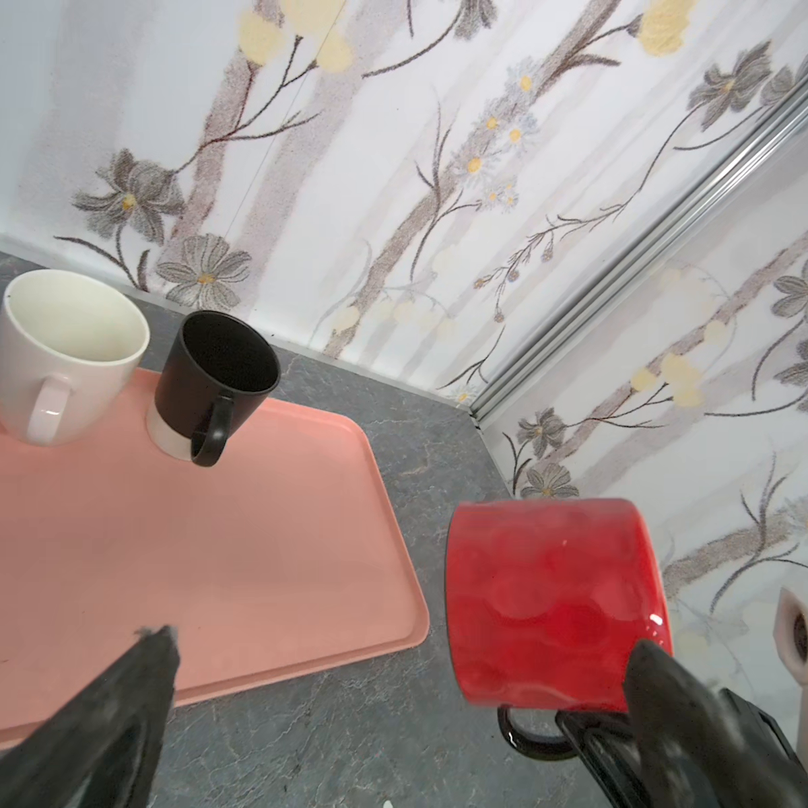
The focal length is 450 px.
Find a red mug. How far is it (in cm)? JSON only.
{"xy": [556, 598], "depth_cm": 18.0}
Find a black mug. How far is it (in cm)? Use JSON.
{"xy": [238, 368], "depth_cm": 41.5}
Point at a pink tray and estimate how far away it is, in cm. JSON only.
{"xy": [94, 540], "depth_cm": 31.5}
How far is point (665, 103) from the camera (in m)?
0.62
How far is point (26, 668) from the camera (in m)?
0.25
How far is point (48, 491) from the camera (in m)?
0.32
